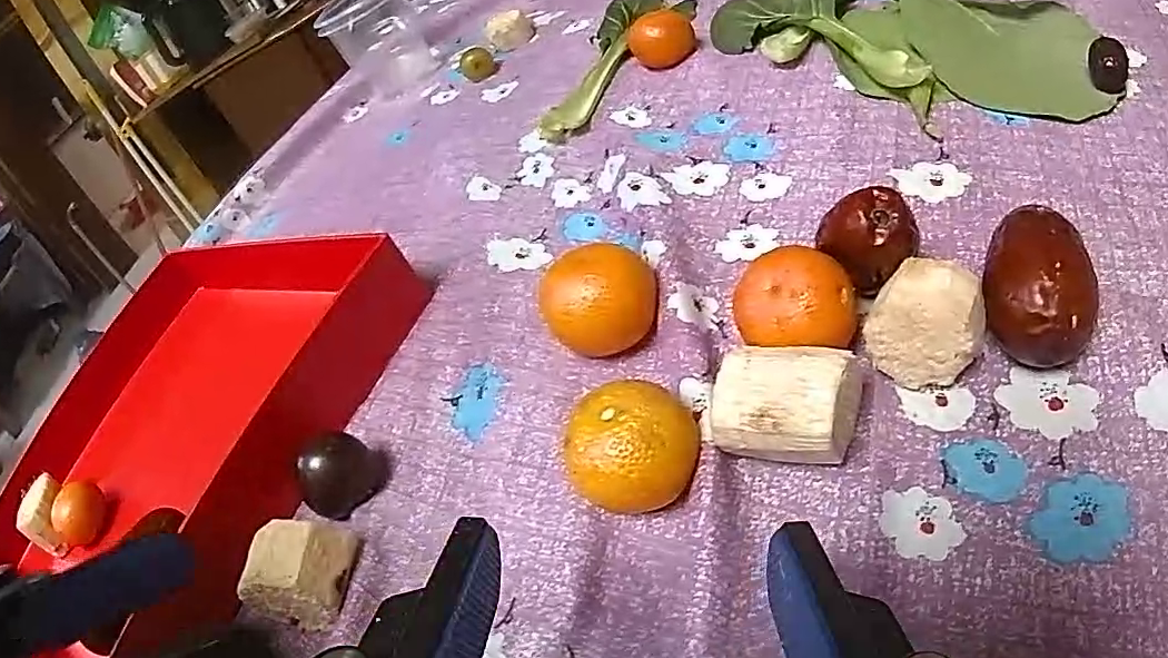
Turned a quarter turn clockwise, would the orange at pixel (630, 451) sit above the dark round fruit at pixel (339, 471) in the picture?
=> no
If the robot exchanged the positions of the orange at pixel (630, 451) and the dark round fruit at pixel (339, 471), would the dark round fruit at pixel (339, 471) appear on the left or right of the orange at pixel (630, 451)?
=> right
